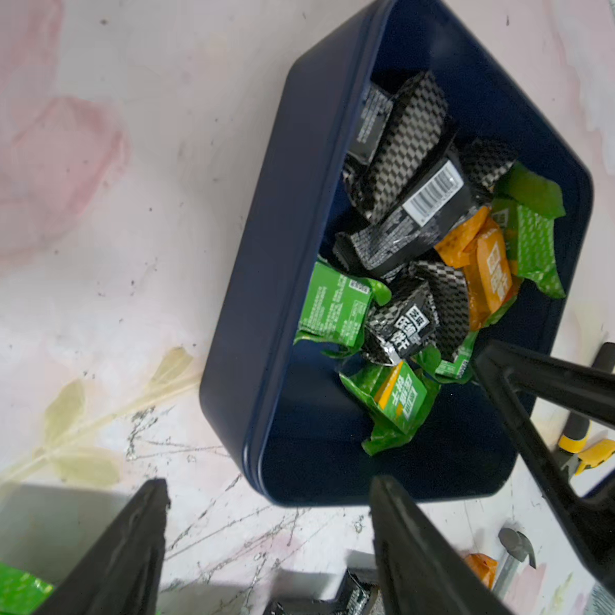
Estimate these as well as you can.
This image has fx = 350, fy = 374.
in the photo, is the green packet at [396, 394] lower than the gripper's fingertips No.
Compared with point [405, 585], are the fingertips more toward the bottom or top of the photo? The fingertips are closer to the top edge than point [405, 585].
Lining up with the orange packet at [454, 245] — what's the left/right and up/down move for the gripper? 9.9 centimetres to the right and 2.8 centimetres up should do it.
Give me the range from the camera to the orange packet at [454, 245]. Roughly 18.7 centimetres from the viewpoint.
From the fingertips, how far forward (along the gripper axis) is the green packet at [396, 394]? Roughly 9.4 centimetres.
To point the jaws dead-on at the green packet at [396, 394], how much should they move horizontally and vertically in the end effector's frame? To line the gripper up with the green packet at [396, 394] in its own frame, it should move 7.3 centimetres to the right and 4.7 centimetres down.
